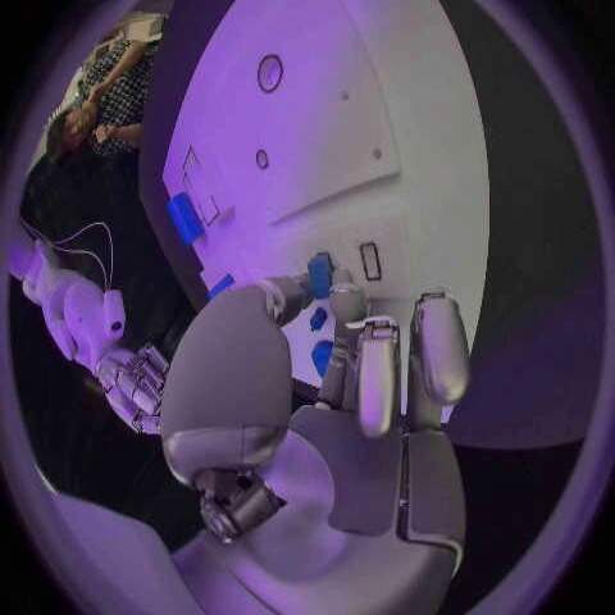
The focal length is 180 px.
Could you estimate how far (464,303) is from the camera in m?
0.090

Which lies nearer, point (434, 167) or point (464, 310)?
point (434, 167)

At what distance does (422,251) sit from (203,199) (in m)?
0.210

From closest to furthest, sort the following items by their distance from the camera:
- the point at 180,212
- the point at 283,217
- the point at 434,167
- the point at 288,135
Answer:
the point at 434,167 → the point at 288,135 → the point at 283,217 → the point at 180,212

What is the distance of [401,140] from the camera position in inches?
2.62

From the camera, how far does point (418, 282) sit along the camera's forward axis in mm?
103

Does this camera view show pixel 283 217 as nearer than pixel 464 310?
No

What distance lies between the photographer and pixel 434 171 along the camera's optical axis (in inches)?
2.59

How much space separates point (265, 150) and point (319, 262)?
78mm

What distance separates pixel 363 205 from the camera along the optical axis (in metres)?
0.097

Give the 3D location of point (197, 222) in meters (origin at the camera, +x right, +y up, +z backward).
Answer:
(-0.162, 0.098, -0.206)

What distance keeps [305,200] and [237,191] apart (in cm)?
8.2

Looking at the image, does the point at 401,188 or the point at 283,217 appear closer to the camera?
the point at 401,188

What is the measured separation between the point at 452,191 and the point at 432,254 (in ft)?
0.109

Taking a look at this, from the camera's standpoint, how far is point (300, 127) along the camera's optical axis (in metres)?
0.084

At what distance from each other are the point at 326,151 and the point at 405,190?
0.049 metres

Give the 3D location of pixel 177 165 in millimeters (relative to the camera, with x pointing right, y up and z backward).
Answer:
(-189, 161, -170)

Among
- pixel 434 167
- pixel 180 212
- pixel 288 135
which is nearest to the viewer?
pixel 434 167

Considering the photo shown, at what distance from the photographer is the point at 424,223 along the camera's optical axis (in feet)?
0.273

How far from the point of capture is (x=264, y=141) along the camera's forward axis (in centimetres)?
10.0

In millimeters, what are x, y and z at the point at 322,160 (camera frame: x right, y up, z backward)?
(7, 71, -90)

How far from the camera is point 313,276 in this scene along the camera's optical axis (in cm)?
12.5

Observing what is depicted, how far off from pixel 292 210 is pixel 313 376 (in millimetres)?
207
